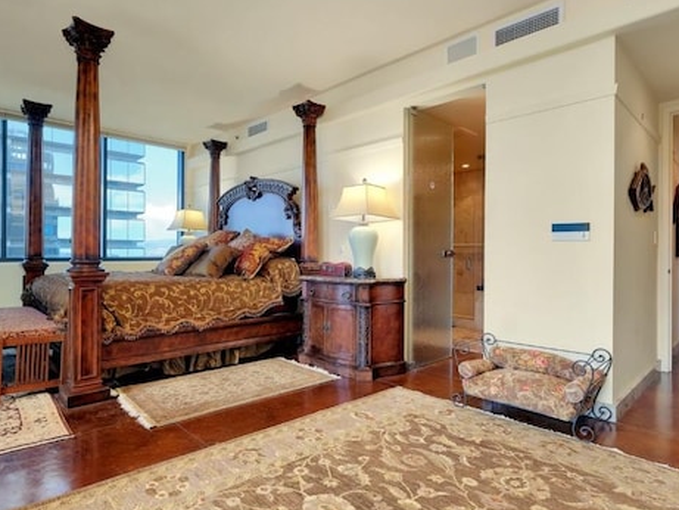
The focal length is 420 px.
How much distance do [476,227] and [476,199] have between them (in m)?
0.43

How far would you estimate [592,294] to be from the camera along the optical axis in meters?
2.82

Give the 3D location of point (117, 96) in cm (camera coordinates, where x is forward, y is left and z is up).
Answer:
(473, 262, 186)

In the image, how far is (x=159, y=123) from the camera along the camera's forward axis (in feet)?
18.9

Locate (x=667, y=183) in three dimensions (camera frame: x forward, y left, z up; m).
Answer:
(4.05, -3.04, 0.67)

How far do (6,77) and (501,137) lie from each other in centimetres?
487

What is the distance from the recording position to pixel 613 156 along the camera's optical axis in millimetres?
2748

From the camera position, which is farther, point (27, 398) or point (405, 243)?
point (405, 243)

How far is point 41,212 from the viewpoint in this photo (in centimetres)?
459

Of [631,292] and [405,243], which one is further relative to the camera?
[405,243]

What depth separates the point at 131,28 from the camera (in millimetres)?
3265

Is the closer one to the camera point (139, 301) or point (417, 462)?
point (417, 462)

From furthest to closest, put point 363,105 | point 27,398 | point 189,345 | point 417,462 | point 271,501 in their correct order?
point 363,105, point 189,345, point 27,398, point 417,462, point 271,501

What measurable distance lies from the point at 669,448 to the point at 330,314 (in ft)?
7.91

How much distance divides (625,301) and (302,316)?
274 centimetres

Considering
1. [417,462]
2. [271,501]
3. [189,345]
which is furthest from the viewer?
[189,345]

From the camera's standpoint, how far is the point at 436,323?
14.0 feet

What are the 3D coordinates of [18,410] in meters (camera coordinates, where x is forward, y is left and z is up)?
(2.63, 2.12, -1.02)

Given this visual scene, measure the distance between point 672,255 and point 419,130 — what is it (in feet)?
9.07

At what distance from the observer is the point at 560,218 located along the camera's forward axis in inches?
116

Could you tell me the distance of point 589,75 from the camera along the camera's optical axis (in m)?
2.84

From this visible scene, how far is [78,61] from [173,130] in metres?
3.42

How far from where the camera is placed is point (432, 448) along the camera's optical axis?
224cm
